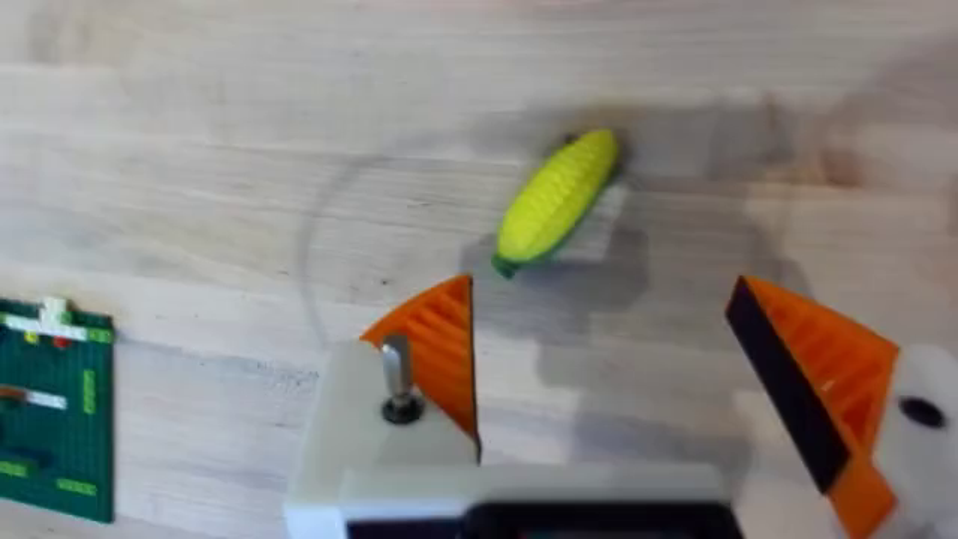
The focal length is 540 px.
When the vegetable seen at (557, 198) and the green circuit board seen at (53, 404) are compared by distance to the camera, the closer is the vegetable.
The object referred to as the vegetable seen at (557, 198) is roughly 0.094 m long.
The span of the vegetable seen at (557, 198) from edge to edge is 0.035 m.
